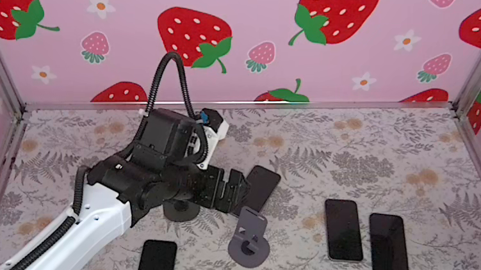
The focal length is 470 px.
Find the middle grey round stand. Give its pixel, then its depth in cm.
(250, 246), 91.6 cm
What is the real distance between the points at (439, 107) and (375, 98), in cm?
17.6
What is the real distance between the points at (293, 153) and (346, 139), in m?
0.146
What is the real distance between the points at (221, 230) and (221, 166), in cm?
17.4
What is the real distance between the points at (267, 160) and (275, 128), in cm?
11.0
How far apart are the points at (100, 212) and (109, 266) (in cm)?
46.1
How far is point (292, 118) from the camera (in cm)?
121.5
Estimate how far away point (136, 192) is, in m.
0.556
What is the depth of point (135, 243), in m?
0.981
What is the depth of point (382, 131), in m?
1.186
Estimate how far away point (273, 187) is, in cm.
106.1
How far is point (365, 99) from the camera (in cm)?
127.2
